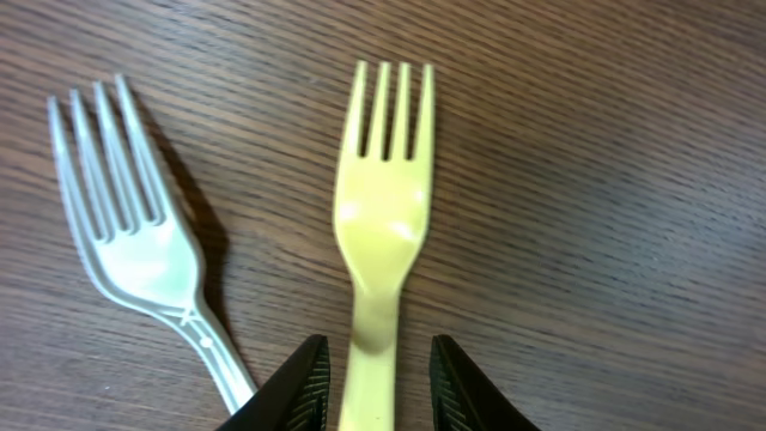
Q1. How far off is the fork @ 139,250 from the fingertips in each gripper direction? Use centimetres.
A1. Estimate: 6.1cm left, 2.1cm up and 1.3cm forward.

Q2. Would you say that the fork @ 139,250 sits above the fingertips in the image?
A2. Yes.

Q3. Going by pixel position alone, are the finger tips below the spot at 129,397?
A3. No.

